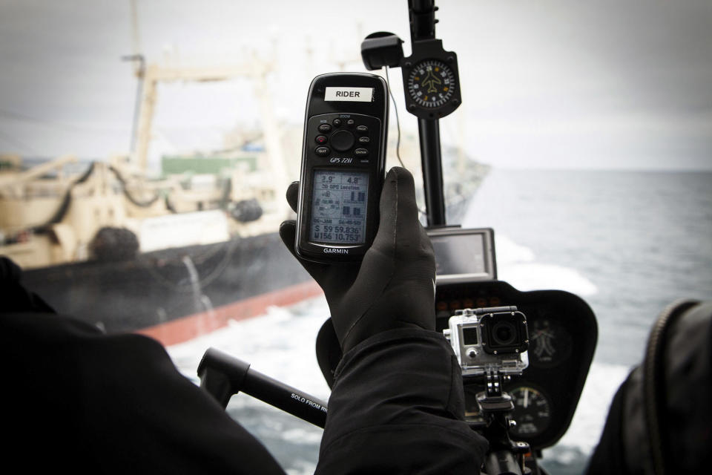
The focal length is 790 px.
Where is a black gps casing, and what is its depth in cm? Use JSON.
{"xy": [344, 159], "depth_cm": 70.5}
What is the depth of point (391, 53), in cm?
85.9
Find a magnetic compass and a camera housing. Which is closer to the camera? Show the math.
Magnetic compass: at (431, 80), depth ≈ 91.0 cm
Camera housing: at (489, 340), depth ≈ 69.2 cm
Comparison: 69.2 < 91.0
Closer: camera housing
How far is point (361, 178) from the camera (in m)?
0.71
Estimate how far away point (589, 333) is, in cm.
87.7
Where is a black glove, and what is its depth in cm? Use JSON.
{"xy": [379, 271], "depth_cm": 63.0}
